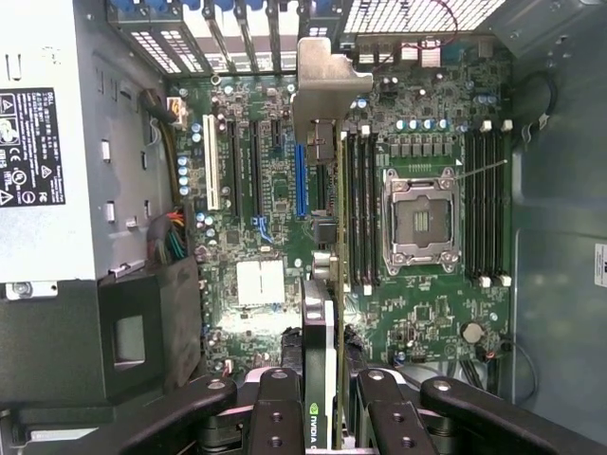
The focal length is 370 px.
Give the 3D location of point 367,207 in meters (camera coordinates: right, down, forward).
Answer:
(0.062, -0.024, 0.359)

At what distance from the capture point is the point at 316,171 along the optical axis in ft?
1.168

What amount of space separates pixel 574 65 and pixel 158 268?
1.131 feet

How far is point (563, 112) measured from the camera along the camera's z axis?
0.965 ft

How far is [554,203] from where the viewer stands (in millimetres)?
310

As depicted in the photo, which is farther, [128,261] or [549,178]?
[549,178]

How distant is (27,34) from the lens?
20.2cm

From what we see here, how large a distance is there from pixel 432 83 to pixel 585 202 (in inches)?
6.57

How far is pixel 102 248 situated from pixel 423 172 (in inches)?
11.08

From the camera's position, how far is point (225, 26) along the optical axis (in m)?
0.252

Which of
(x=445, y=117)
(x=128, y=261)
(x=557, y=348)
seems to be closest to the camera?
(x=128, y=261)

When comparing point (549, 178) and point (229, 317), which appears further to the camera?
point (229, 317)

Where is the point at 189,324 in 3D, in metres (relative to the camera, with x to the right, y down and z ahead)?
(-0.094, 0.077, 0.310)

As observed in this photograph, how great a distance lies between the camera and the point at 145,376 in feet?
0.786

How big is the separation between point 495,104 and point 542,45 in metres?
0.079

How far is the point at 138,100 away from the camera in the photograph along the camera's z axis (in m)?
0.287

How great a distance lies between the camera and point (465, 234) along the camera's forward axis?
36.7cm
